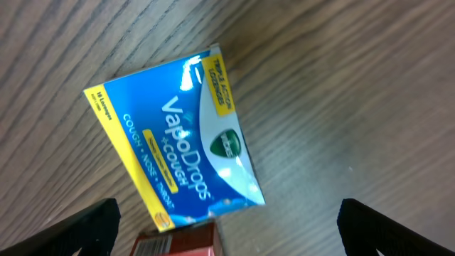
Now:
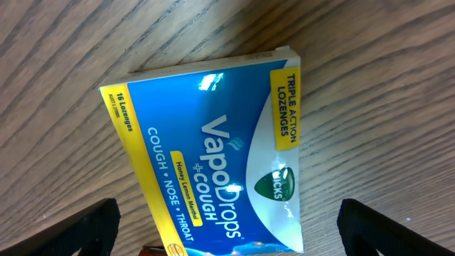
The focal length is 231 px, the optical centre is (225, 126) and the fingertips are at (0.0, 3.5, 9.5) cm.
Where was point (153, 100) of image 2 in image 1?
[124, 93]
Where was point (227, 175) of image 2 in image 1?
[188, 142]
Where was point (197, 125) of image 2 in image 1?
[158, 106]
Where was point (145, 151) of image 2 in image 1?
[123, 133]
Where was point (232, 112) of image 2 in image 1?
[181, 93]
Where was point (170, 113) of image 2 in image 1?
[137, 101]
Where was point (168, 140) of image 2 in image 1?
[140, 122]
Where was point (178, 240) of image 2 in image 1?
[162, 208]
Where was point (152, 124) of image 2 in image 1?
[126, 111]
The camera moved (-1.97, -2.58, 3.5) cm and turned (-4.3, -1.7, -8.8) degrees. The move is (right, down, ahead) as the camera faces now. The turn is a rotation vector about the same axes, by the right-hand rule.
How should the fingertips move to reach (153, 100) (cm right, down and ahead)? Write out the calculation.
Match in image 1: (124, 93)
Lens distortion: small
Corrected for the turn = (124, 93) rotated by (4.3, 1.7, 8.8) degrees = (138, 61)
Disparity in y = 61 − 100 = -39 px
Pixels from centre = 61 − 126 = -65 px
Depth = (focal length × move down − pixels from centre × move ahead) / disparity = (231 × (-2.58) − (-65) × 3.5) / (-39) = (-595.98 − (-227.5)) / (-39) = -368.48 / (-39) = 9.4 cm
Right of the camera = (x − centre x) × depth / focal length = (153 − 225) × 9.4 / 231 = -2.9 cm
Down from the camera = (y − centre y) × depth / focal length = (100 − 126) × 9.4 / 231 = -1.1 cm
Offset = (right, down, depth) − fingertips = (-2.9, -1.1, 9.4) − (0.0, 3.5, 9.5) = (-2.9, -4.6, -0.1) cm
Would the fingertips close on that exact spot? no
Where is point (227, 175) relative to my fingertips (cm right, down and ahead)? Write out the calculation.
Match in image 1: (188, 142)
Lens distortion: small
Corrected for the turn = (188, 142) rotated by (4.3, 1.7, 8.8) degrees = (194, 119)
Disparity in y = 119 − 175 = -56 px
Pixels from centre = 119 − 126 = -7 px
Depth = (focal length × move down − pixels from centre × move ahead) / disparity = (231 × (-2.58) − (-7) × 3.5) / (-56) = (-595.98 − (-24.5)) / (-56) = -571.48 / (-56) = 10.2 cm
Right of the camera = (x − centre x) × depth / focal length = (227 − 225) × 10.2 / 231 = 0.1 cm
Down from the camera = (y − centre y) × depth / focal length = (175 − 126) × 10.2 / 231 = 2.2 cm
Offset = (right, down, depth) − fingertips = (0.1, 2.2, 10.2) − (0.0, 3.5, 9.5) = (0.1, -1.3, 0.7) cm
Would the fingertips close on that exact spot? maybe
